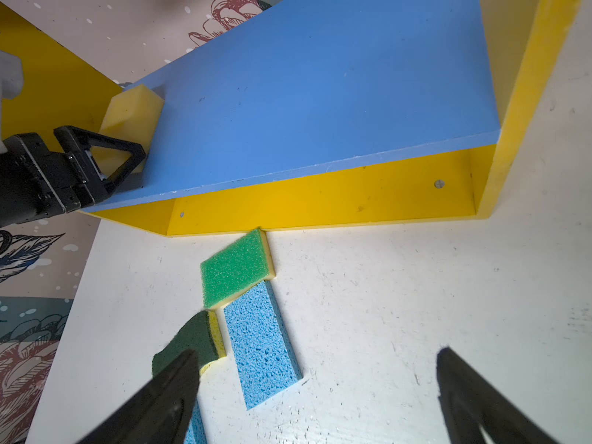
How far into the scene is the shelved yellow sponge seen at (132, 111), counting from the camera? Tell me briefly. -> Its depth is about 294 mm.
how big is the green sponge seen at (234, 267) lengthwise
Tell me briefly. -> Probably 118 mm.
